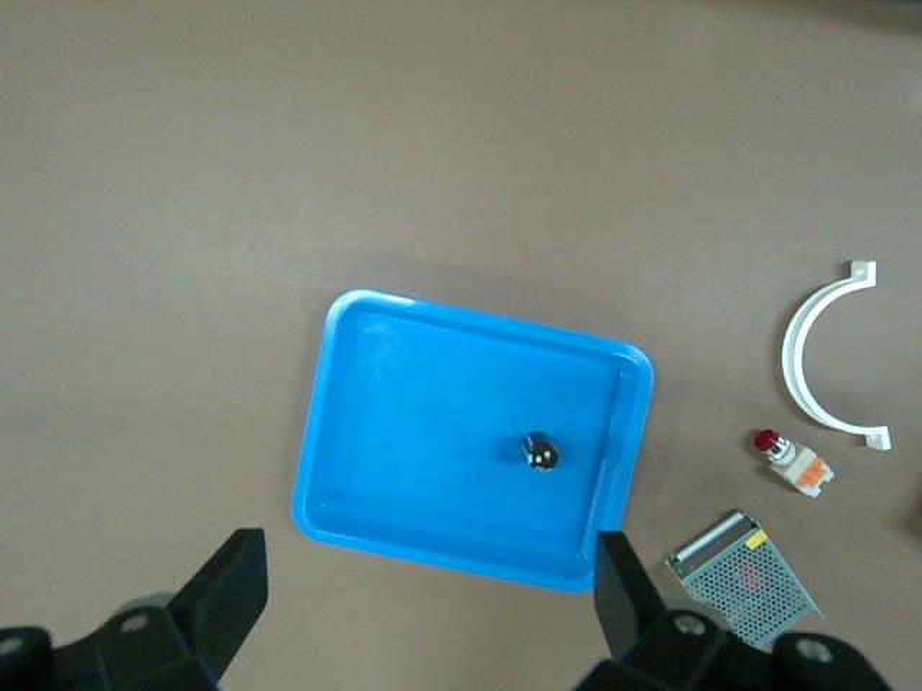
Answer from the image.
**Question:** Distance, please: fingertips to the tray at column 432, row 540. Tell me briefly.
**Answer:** The tray at column 432, row 540 is 44.8 centimetres away.

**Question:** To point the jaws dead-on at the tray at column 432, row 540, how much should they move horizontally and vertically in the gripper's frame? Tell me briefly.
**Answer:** Go 2.5 centimetres left and 17.4 centimetres down.

